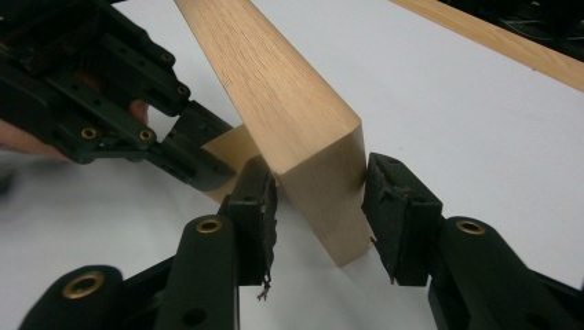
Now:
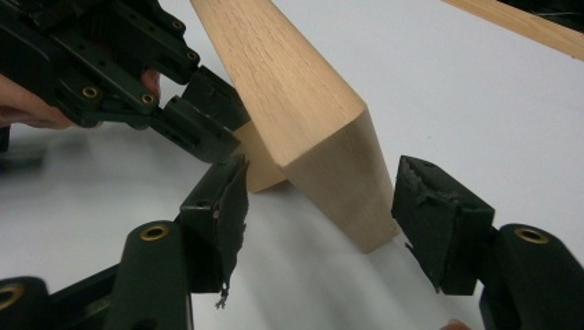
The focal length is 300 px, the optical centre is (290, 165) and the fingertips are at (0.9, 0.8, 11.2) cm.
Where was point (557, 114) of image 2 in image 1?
[520, 125]
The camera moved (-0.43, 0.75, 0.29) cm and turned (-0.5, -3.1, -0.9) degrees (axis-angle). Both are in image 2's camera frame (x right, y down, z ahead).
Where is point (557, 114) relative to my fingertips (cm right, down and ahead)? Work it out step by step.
Same point in image 1: (520, 125)
Lens distortion: small
Corrected for the turn = (520, 125) rotated by (0.5, 3.1, 0.9) degrees = (548, 124)
Parallax in y = 124 - 114 = 10 px
Pixels from centre = 124 - 165 = -41 px
Depth = (focal length * move down - pixels from centre * move ahead) / parallax = (300 * 0.75 - (-41) * 0.29) / 10 = (225 - (-11.89)) / 10 = 236.89 / 10 = 23.7 cm
Right of the camera: about 21.3 cm
Down from the camera: about -4.1 cm
Offset = (right, down, depth) - fingertips = (21.3, -4.1, 23.7) - (0.9, 0.8, 11.2) = (20.4, -4.9, 12.5) cm
Would the fingertips close on that exact spot? no
